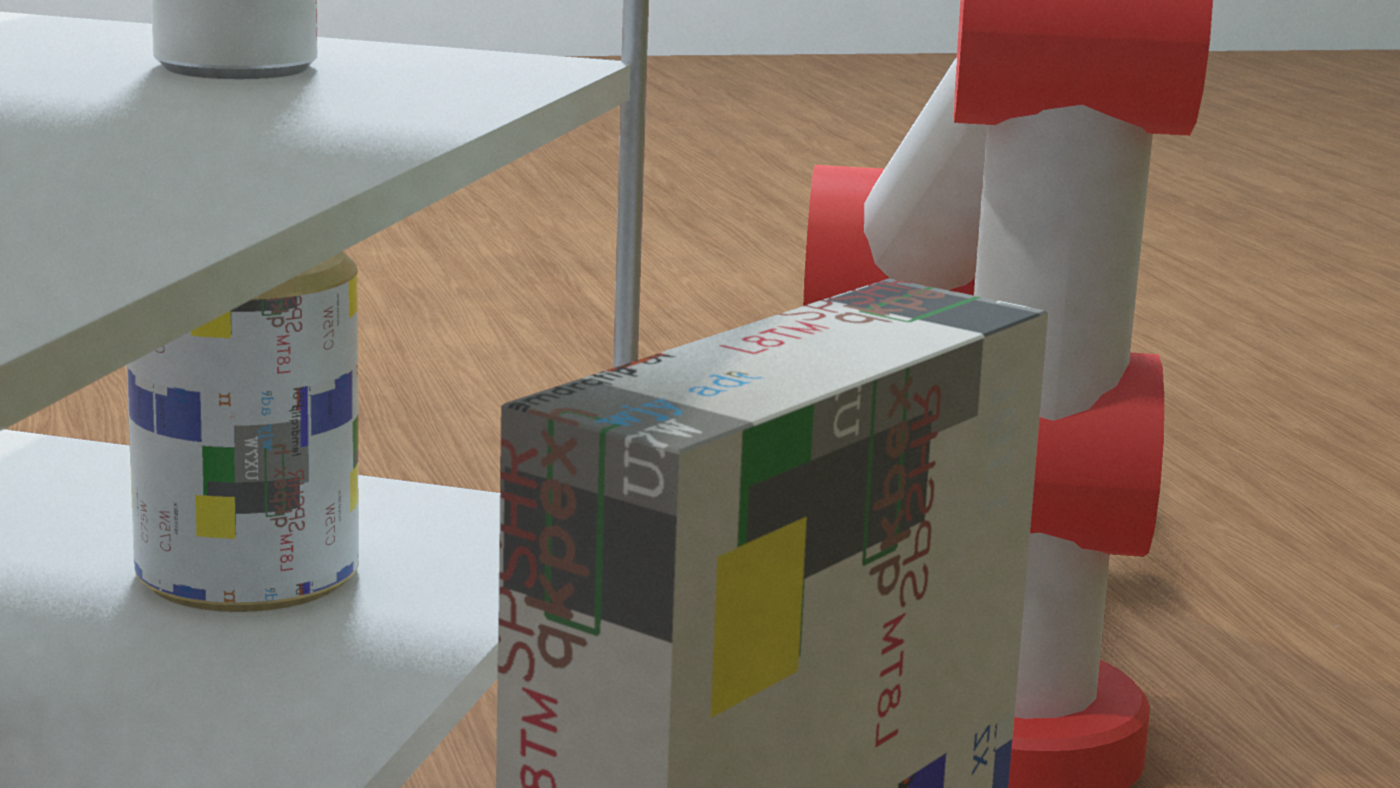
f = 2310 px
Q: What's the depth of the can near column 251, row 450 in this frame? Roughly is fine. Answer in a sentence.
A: I'd estimate 73 cm.
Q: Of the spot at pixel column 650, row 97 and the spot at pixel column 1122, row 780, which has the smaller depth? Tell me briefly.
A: The spot at pixel column 1122, row 780.
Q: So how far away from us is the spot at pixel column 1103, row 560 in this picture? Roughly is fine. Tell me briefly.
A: Maybe 103 cm.
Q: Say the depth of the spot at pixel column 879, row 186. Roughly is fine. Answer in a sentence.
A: It's about 109 cm away.
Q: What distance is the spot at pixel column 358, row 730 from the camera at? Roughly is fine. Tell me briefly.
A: Around 66 cm.
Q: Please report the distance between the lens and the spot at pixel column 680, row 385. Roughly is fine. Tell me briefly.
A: Roughly 58 cm.
